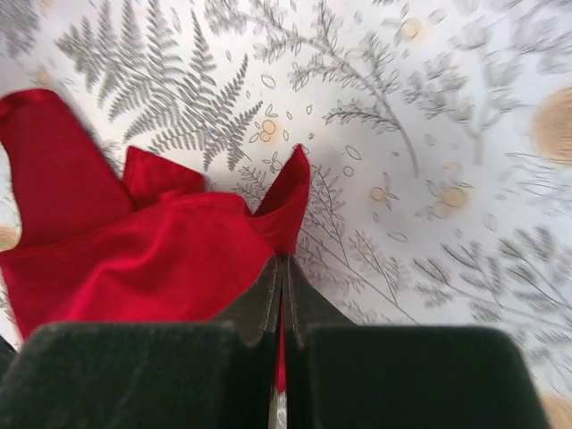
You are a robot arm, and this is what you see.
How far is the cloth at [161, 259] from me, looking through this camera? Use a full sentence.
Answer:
Measured from the camera, the cloth at [161, 259] is 24.1cm away.
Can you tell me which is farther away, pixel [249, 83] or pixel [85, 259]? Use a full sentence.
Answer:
Between pixel [249, 83] and pixel [85, 259], the more distant from the lens is pixel [85, 259].
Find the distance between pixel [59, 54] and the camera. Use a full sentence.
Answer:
Pixel [59, 54] appears at a camera distance of 24.7cm.
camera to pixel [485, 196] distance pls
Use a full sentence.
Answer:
The camera is separated from pixel [485, 196] by 19.5cm.
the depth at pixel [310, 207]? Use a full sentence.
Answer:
The z-distance from the camera to pixel [310, 207] is 22.6cm.
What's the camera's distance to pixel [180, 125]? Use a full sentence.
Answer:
The photo places pixel [180, 125] at a depth of 23.6cm.
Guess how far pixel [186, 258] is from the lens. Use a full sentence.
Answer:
Measured from the camera, pixel [186, 258] is 24.0cm away.
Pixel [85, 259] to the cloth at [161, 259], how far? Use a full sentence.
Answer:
Measured in 3D, the distance from pixel [85, 259] to the cloth at [161, 259] is 6.6cm.
